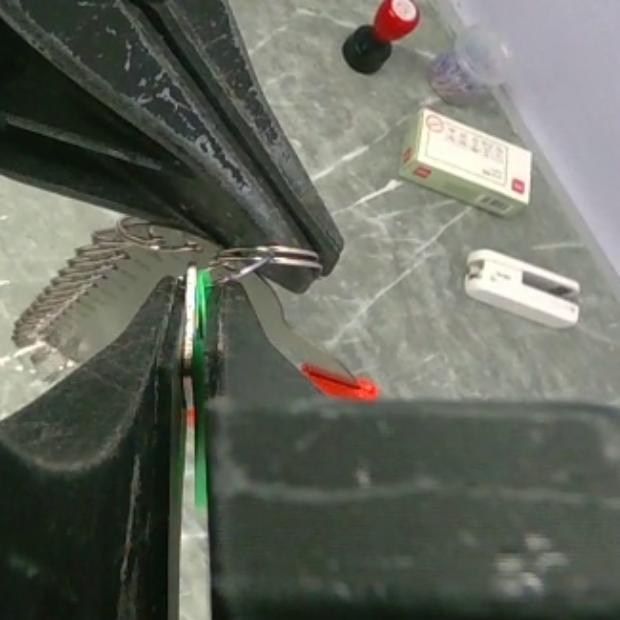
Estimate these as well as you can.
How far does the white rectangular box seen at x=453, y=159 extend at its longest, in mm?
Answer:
117 mm
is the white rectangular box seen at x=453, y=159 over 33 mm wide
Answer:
yes
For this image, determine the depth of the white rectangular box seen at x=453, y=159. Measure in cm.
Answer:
64 cm
